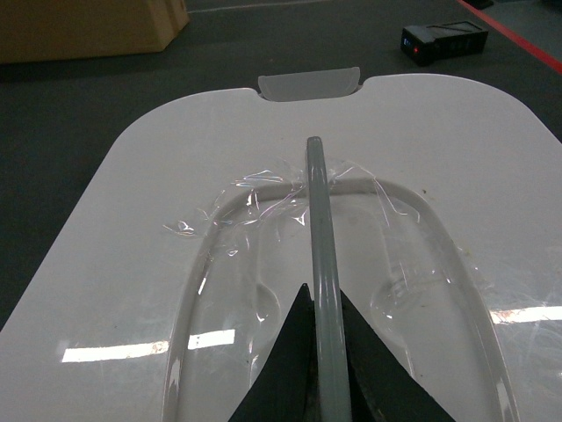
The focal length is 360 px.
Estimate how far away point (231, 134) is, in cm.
19.2
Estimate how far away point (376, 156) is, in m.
0.170
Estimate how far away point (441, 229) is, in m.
0.137
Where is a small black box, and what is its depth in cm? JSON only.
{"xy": [430, 43], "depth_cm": 66.2}
